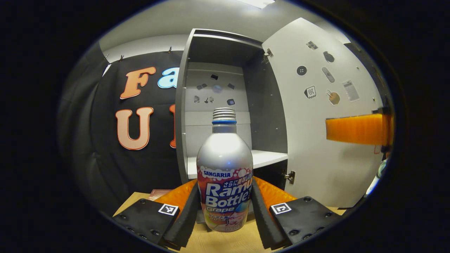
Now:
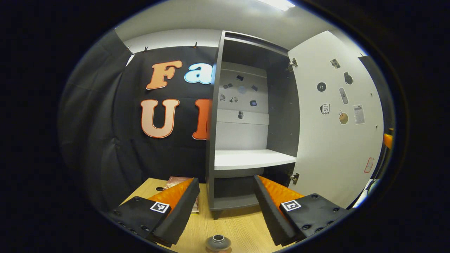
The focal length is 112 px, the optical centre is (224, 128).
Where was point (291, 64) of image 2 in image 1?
[266, 54]
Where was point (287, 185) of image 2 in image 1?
[282, 186]
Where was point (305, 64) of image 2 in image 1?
[281, 52]
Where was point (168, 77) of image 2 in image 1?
[142, 84]
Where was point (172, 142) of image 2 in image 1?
[149, 153]
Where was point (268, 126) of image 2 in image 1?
[250, 125]
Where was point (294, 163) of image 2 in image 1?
[287, 161]
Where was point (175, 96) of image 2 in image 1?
[149, 104]
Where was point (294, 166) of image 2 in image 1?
[286, 164]
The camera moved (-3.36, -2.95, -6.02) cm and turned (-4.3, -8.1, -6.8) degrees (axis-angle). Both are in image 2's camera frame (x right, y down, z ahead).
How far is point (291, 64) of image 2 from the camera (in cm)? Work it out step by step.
Match in image 1: (266, 54)
Lens distortion: too large to triangulate
Estimated depth ≈ 38.3 cm
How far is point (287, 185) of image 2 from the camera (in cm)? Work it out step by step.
Match in image 1: (282, 186)
Lens distortion: too large to triangulate
Estimated depth ≈ 39.5 cm
